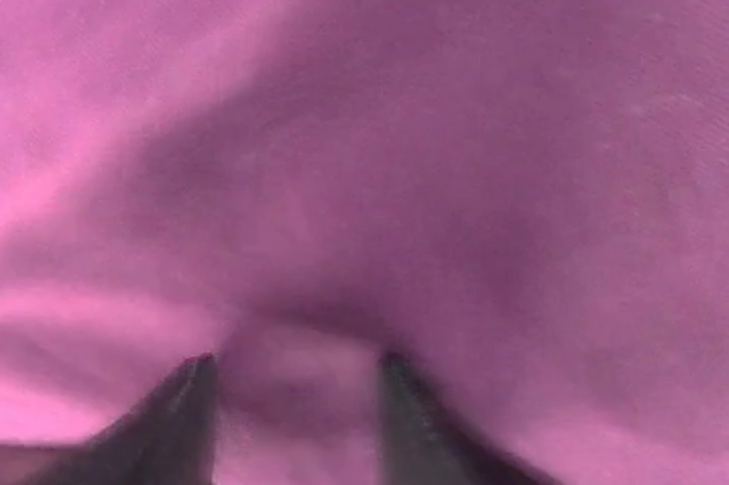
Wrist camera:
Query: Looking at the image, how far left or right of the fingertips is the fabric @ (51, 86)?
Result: 3.8 cm left to line up with the fabric @ (51, 86).
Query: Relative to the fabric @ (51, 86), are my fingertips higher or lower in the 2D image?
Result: The fingertips are lower in the 2D image.
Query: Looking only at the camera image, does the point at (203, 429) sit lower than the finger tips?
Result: Yes.
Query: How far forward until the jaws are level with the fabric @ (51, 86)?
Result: 2.2 cm or so.
